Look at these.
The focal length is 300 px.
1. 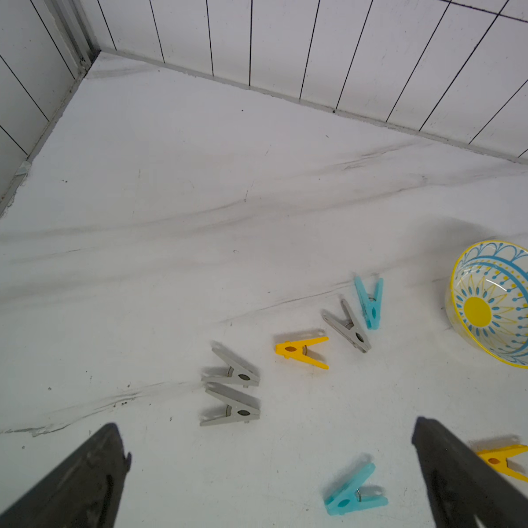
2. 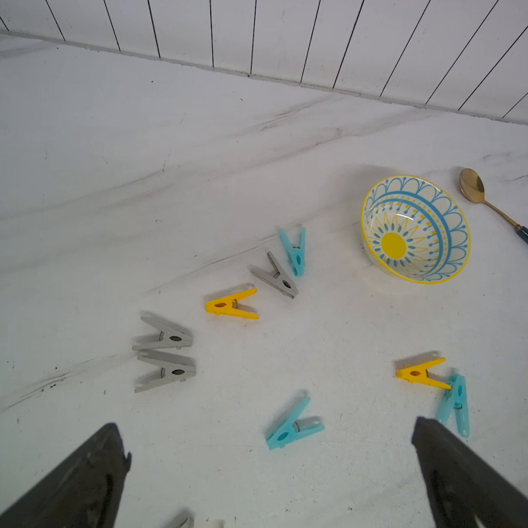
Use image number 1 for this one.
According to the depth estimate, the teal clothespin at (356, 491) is 0.267 m from the camera.
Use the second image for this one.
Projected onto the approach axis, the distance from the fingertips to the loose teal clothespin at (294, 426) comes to 0.124 m.
